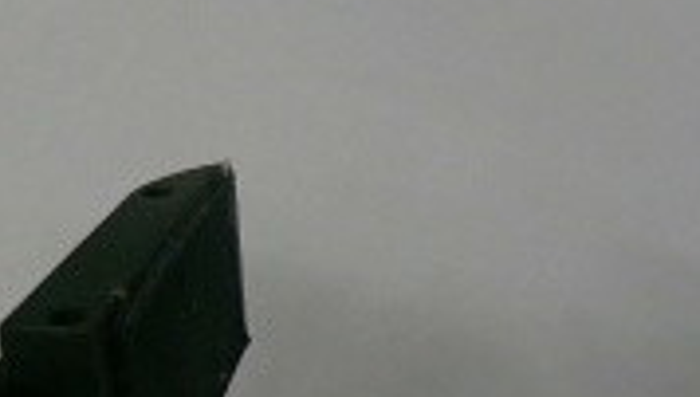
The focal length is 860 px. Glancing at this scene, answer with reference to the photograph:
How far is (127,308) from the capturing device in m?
0.072

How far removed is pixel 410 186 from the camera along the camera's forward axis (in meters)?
0.172

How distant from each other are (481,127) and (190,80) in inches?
2.62

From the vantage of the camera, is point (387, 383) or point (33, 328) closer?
point (33, 328)

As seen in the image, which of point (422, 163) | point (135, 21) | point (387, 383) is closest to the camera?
point (387, 383)

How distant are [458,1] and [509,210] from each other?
64 millimetres

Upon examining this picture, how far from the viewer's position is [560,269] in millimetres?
156

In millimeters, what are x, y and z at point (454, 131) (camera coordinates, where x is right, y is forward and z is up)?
(22, 179, 14)

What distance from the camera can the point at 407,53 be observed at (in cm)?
19.5

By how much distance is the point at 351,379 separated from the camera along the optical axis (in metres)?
0.147

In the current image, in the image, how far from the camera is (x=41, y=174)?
18.4cm

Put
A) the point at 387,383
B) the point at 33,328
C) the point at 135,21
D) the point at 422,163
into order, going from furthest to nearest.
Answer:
1. the point at 135,21
2. the point at 422,163
3. the point at 387,383
4. the point at 33,328

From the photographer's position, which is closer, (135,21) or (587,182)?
(587,182)

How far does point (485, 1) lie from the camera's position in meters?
0.204

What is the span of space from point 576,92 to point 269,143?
67 millimetres

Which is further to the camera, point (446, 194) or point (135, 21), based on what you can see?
point (135, 21)

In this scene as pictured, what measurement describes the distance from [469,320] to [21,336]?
95mm

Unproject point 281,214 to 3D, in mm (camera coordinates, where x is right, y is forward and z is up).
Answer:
(-13, 171, -3)

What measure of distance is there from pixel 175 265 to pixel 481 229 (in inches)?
3.60

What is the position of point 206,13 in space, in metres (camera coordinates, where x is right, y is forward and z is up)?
(-0.034, 0.211, 0.045)

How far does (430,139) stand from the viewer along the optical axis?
17.9 centimetres

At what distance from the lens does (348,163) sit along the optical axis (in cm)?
17.7

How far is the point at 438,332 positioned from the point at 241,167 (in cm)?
5.6
